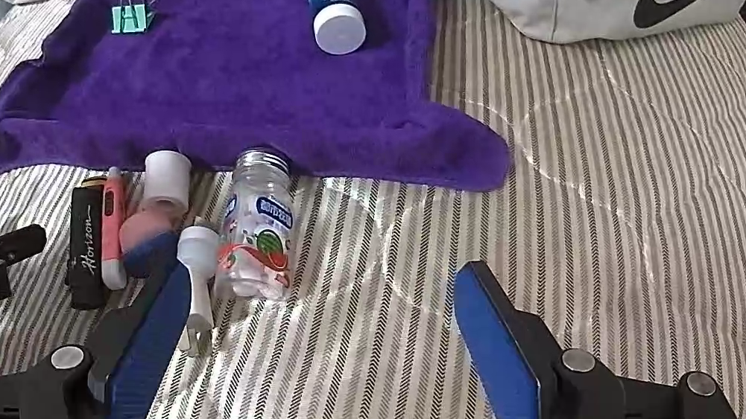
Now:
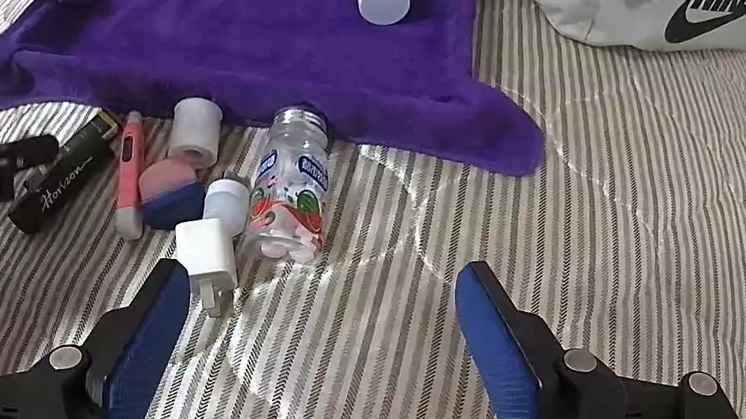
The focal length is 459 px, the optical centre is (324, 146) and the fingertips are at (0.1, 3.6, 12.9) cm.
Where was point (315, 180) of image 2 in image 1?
[276, 219]
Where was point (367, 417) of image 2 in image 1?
out of view
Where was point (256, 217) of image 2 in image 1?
[222, 261]
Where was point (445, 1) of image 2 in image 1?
[403, 22]
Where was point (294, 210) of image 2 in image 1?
[254, 251]
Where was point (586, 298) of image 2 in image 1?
[565, 308]
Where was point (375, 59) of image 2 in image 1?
[338, 90]
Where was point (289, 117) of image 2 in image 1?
[250, 160]
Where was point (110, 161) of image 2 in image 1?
[94, 218]
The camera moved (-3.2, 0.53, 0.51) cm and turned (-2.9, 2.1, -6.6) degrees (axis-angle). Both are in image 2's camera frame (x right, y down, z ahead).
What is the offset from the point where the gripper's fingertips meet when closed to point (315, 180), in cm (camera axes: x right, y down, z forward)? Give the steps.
Same point in image 1: (276, 219)
Lens distortion: small
Corrected for the turn = (276, 219) rotated by (2.9, -2.1, 6.6) degrees = (253, 189)
Shift in x = 253 − 315 = -62 px
Pixels from centre = 253 − 324 = -71 px
Depth = (focal length × move right − pixels from centre × move ahead) / shift = (459 × (-3.2) − (-71) × 0.51) / (-62) = (-1468.8 − (-36.21)) / (-62) = -1432.59 / (-62) = 23.1 cm
Right of the camera = (x − centre x) × depth / focal length = (315 − 324) × 23.1 / 459 = -0.5 cm
Down from the camera = (y − centre y) × depth / focal length = (180 − 146) × 23.1 / 459 = 1.7 cm
Offset = (right, down, depth) − fingertips = (-0.5, 1.7, 23.1) − (0.1, 3.6, 12.9) = (-0.6, -1.9, 10.2) cm
Is that point where the fingertips would close? no
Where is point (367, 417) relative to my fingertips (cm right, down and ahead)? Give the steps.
Same point in image 1: out of view, so can't triangulate
Estimated depth ≈ 17.6 cm
Right of the camera ≈ 1.9 cm
Down from the camera ≈ 11.9 cm
Offset = (right, down, depth) − fingertips = (1.9, 11.9, 17.6) − (0.1, 3.6, 12.9) = (1.8, 8.3, 4.7) cm
Is that point where the fingertips would close? no
